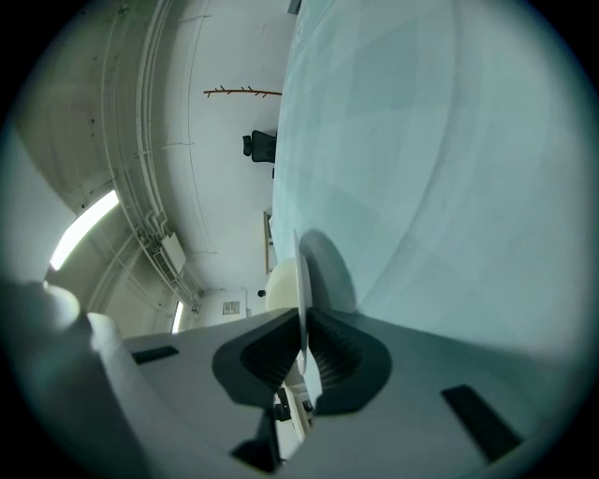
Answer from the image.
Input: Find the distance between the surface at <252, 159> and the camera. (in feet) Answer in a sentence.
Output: Its depth is about 6.6 feet.
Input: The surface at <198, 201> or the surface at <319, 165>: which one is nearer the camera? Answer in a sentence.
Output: The surface at <319, 165> is closer.
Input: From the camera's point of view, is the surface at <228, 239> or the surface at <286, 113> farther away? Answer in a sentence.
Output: The surface at <228, 239> is more distant.
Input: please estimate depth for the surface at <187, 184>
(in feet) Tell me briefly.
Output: Maybe 6.9 feet.
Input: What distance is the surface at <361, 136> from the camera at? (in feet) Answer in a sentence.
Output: The depth is 0.2 feet.
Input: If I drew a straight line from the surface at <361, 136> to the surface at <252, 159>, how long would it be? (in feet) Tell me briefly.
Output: Around 8.1 feet.
